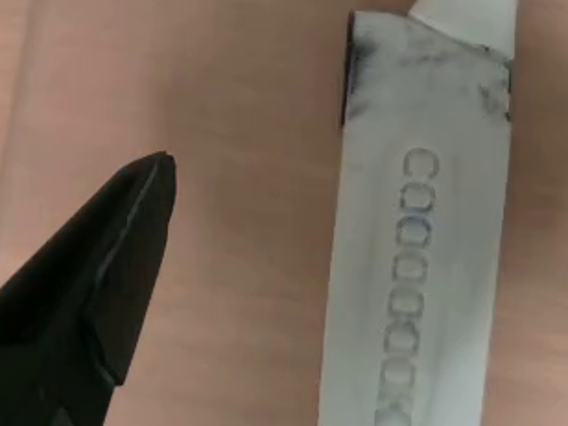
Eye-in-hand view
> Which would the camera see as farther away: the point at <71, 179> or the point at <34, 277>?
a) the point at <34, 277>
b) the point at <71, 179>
b
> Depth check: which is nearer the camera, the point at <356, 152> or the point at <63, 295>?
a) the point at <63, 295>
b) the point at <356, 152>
a
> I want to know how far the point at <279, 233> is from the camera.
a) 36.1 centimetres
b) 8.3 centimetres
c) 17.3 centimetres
c
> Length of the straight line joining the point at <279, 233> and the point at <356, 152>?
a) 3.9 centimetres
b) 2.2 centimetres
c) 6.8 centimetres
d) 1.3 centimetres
a
